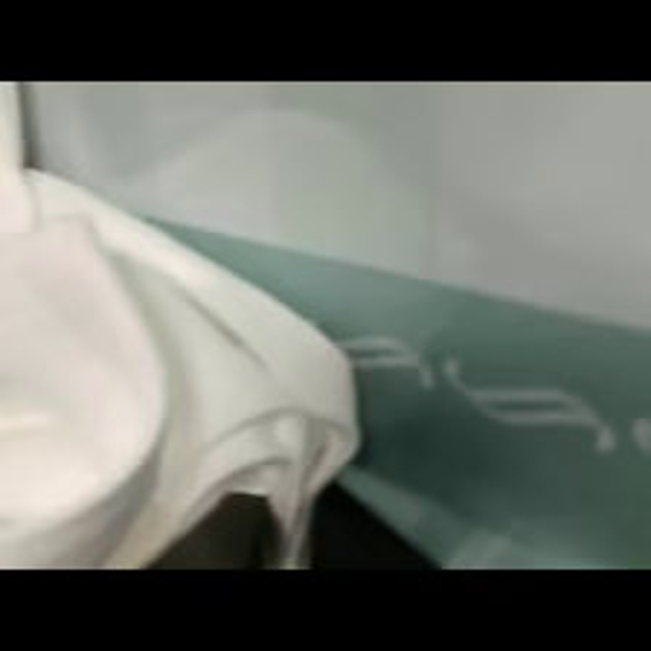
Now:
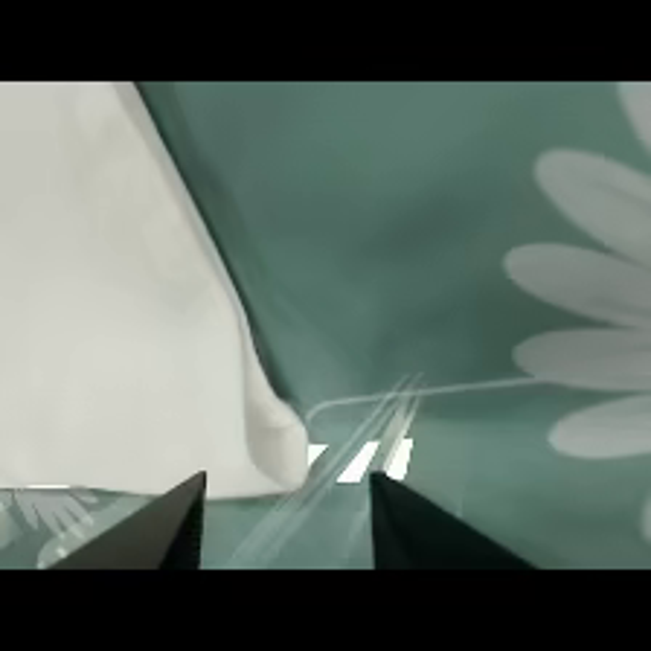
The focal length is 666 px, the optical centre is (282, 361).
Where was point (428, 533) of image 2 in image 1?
on the gripper
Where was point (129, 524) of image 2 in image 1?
on the gripper
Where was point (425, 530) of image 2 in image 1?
on the gripper
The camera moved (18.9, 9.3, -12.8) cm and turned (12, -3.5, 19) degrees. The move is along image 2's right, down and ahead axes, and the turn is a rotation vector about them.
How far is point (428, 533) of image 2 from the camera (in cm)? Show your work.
Match in image 1: it moves with the camera, so can't triangulate
Depth by eye ~ 15.0 cm
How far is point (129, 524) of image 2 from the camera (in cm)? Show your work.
Match in image 1: it moves with the camera, so can't triangulate
Depth by eye ~ 15.2 cm
